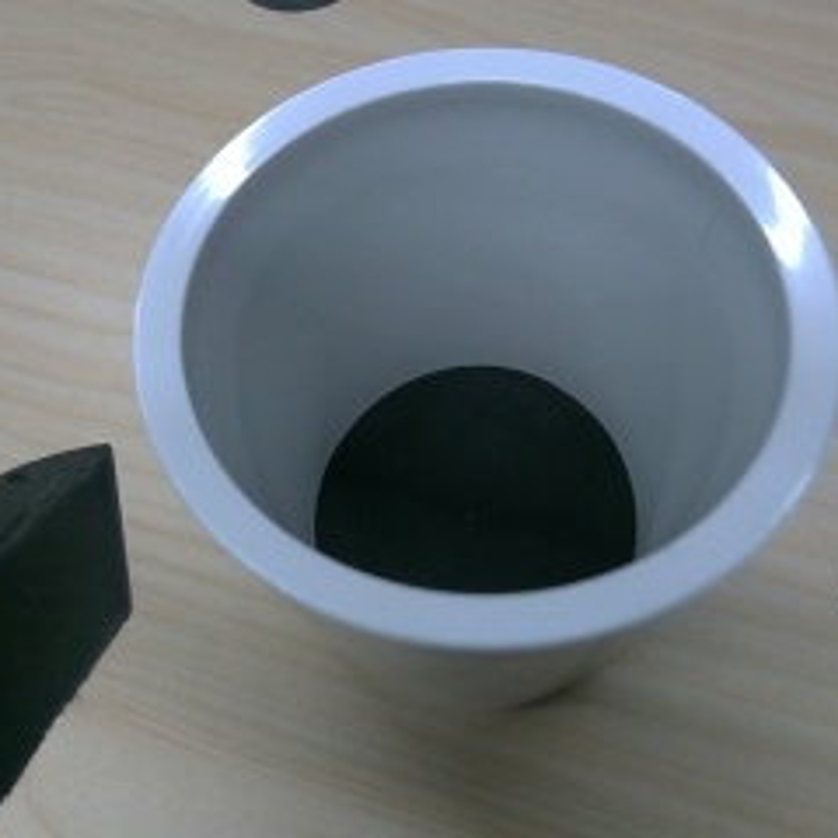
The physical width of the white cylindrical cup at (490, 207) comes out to 9.2 cm.
